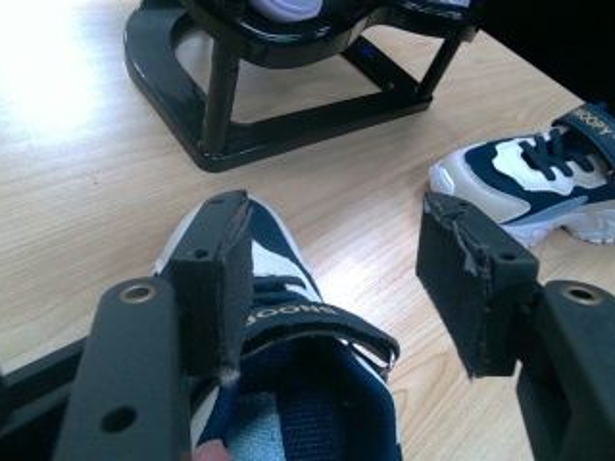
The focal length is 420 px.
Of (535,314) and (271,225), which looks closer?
(535,314)

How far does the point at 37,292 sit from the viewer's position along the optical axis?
0.677 ft

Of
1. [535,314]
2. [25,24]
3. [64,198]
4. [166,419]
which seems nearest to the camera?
[166,419]

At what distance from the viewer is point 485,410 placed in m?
0.237

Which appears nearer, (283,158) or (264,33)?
(264,33)

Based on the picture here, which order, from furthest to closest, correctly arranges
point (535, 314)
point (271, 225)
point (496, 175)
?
point (496, 175) → point (271, 225) → point (535, 314)

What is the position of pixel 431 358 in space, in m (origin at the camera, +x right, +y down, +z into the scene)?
(0.074, 0.076, 0.248)

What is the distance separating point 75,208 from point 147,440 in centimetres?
23.1

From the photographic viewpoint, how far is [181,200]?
268 millimetres

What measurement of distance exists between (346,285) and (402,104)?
8.70 inches

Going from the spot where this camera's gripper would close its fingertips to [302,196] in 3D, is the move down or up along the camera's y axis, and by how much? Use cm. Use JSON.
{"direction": "up", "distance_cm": 2.6}

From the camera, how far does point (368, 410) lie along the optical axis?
0.420ft

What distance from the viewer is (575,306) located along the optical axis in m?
0.070

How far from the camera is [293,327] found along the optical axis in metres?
0.125

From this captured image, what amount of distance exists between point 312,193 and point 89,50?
0.217m

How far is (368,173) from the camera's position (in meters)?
0.339

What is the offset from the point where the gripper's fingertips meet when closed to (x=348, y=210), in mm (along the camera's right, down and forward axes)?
(20, -17, 195)

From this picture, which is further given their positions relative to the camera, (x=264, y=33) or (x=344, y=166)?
(x=344, y=166)

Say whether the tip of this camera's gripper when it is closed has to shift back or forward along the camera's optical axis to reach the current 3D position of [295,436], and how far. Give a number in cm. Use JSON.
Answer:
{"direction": "forward", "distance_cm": 3.1}

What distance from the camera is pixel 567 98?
1.853 feet

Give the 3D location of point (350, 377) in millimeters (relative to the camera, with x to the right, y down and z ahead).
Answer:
(14, 47, 132)

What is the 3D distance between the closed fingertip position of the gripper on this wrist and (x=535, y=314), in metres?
0.049

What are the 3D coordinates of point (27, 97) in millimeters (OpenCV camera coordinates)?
(-193, -92, 286)

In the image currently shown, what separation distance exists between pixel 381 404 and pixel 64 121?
10.79 inches

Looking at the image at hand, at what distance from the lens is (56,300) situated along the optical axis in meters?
0.207

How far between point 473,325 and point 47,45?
0.376 metres

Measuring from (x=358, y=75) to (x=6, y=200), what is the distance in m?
0.336
